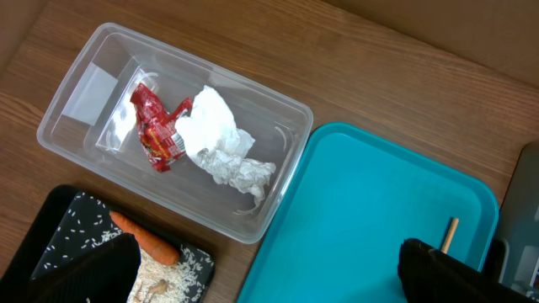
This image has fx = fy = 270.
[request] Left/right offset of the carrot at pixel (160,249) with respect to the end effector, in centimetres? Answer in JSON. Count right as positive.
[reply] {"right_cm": -16.1}
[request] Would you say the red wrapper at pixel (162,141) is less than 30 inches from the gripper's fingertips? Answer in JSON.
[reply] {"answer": true}
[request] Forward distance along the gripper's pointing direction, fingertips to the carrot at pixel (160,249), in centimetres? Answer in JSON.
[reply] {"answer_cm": 22.4}
